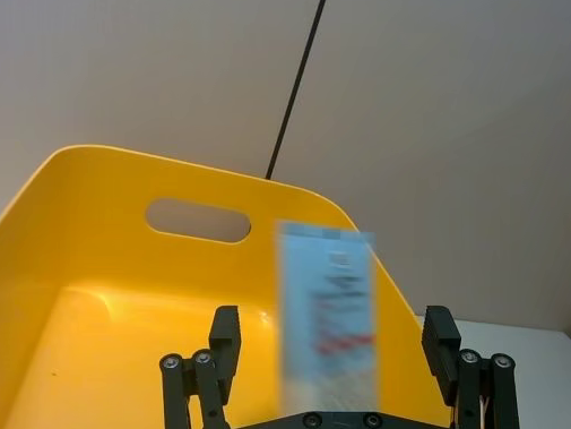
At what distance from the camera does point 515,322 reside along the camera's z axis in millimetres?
496

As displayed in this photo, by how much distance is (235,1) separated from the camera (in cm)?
29.2

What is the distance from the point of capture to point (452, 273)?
1.451 ft

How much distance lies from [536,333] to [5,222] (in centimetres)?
53.3

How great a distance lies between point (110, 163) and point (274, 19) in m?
0.146

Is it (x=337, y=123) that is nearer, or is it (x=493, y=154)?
(x=337, y=123)

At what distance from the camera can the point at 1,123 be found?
301mm

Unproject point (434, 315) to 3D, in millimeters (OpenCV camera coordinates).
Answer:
(55, 37, 159)

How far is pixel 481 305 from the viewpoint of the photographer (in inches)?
18.57

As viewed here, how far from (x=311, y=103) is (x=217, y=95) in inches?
2.71

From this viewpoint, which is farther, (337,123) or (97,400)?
(337,123)

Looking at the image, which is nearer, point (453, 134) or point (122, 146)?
point (122, 146)

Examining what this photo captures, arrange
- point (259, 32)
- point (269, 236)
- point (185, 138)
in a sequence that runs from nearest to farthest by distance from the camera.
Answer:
1. point (259, 32)
2. point (185, 138)
3. point (269, 236)

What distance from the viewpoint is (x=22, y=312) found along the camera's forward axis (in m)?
0.254

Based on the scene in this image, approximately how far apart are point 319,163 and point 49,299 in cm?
22.1

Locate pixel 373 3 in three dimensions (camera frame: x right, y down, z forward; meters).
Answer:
(0.061, -0.145, 0.308)

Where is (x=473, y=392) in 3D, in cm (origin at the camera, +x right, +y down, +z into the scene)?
(5.8, 5.5, 13.1)

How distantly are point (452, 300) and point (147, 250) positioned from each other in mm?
314

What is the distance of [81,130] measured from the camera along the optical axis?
31.3cm

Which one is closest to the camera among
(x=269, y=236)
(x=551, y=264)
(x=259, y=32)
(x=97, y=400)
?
(x=97, y=400)

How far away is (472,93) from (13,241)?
33.0cm

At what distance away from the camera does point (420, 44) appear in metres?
0.326

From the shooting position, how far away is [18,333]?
25.1 centimetres
